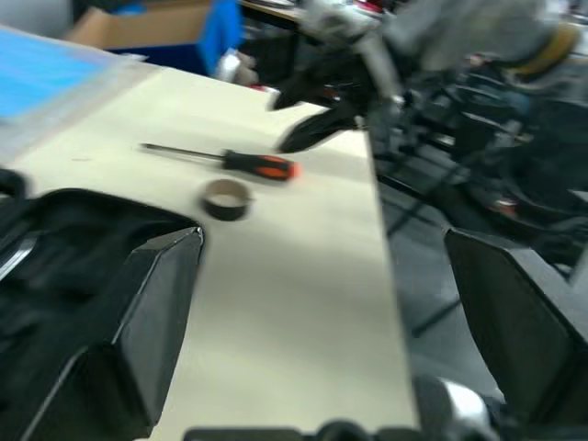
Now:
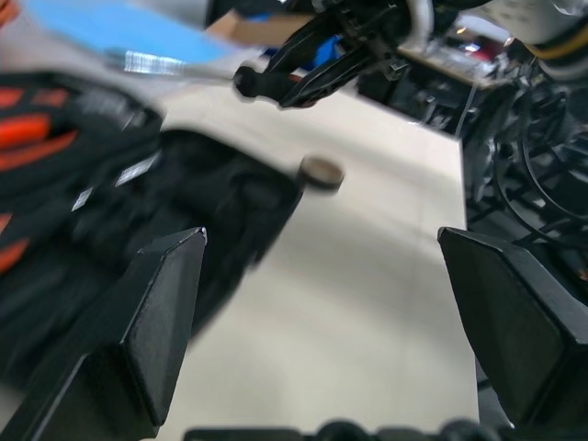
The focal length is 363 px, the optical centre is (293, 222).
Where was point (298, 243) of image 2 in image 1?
[214, 290]
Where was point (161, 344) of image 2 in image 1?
on the gripper
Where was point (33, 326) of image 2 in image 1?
out of view
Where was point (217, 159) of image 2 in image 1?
[107, 217]
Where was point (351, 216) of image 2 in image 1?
[265, 238]
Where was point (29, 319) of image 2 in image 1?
out of view
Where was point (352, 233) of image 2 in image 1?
[269, 258]
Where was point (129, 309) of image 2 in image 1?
on the gripper
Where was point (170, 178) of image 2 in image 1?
[55, 261]
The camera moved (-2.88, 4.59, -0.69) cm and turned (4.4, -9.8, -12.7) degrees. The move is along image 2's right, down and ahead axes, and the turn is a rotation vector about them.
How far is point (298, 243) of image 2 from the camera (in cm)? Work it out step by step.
In image 1: (214, 290)
Lens distortion: small
With the camera's turn undone = (214, 290) rotated by (-4.4, 9.8, 12.7) degrees = (260, 305)
Disparity in y = 305 - 243 = 62 px
Pixels from centre = 305 - 222 = 83 px
Depth = (focal length * move down - pixels from centre * move ahead) / disparity = (363 * 4.59 - 83 * (-0.69)) / 62 = (1666.17 - (-57.27)) / 62 = 1723.44 / 62 = 27.8 cm
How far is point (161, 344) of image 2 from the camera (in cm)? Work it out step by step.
In image 1: it moves with the camera, so can't triangulate
Estimated depth ~ 7.0 cm
